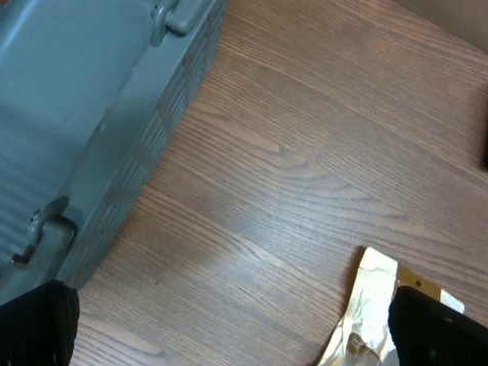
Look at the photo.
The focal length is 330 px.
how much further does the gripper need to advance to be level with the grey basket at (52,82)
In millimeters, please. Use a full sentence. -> Measured along the approach axis, the fingertips are short of the grey basket by 337mm.
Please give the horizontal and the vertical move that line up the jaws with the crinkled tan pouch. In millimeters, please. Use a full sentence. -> To center the crinkled tan pouch on the tool axis, the gripper moves 160mm to the right and 280mm down.
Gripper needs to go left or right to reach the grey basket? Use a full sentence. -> Relative to the gripper, the grey basket is on the left.
